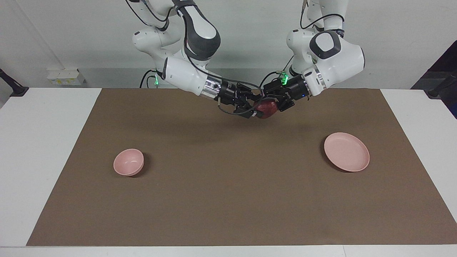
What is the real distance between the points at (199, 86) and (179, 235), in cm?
53.6
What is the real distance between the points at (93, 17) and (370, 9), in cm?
194.2
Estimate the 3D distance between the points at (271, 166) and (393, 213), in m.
0.492
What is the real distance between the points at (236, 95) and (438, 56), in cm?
214.0
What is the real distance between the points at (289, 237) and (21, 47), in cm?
228.6
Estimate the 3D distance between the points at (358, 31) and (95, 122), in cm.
189.0
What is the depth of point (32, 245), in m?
0.770
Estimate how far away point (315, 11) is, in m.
1.017
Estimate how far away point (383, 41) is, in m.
1.736
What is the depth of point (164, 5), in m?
0.697
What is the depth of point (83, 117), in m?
1.104
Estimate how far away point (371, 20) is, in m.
1.599
